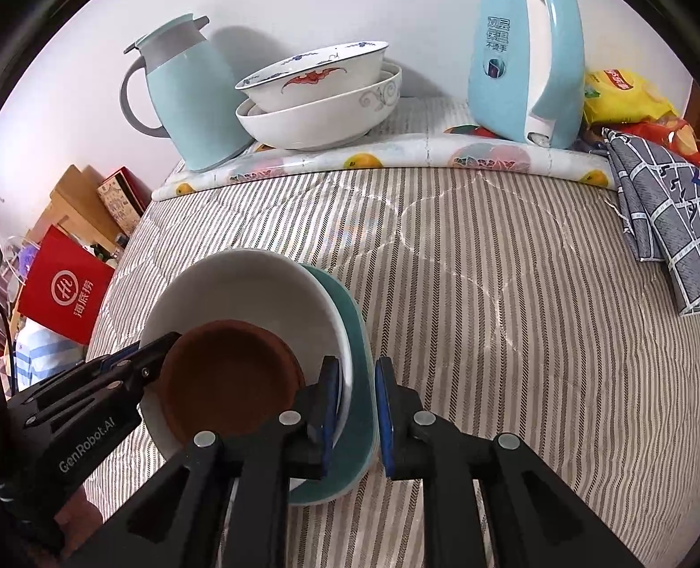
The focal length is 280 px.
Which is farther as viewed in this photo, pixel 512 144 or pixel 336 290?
pixel 512 144

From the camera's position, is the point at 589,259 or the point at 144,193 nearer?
the point at 589,259

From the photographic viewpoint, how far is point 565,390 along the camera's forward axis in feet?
0.428

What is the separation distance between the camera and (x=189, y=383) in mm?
115

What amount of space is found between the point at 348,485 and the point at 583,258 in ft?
0.780

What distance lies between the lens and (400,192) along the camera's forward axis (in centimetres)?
23.7

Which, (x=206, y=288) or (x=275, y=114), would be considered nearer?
(x=206, y=288)

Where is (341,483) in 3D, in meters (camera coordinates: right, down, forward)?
(-0.005, 0.099, 0.111)

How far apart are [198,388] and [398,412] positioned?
0.098 metres

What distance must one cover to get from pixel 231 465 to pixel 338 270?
0.535ft

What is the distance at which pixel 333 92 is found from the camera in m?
0.217

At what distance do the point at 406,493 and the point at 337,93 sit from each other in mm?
324

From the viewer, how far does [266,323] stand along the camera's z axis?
0.487 feet

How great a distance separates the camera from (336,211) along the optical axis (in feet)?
0.795

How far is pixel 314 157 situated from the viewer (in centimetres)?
26.1

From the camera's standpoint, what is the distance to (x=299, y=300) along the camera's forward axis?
5.28 inches

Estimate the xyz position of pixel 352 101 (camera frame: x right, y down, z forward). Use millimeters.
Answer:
(1, -164, 208)
